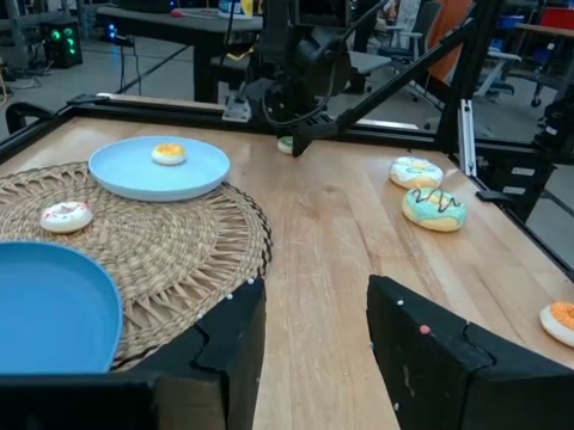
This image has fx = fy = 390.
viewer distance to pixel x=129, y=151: 0.563m.
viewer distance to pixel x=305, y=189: 0.560m.
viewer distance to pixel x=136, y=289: 0.338m.
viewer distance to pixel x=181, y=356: 0.062m.
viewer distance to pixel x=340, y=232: 0.471m.
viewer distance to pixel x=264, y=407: 0.263m.
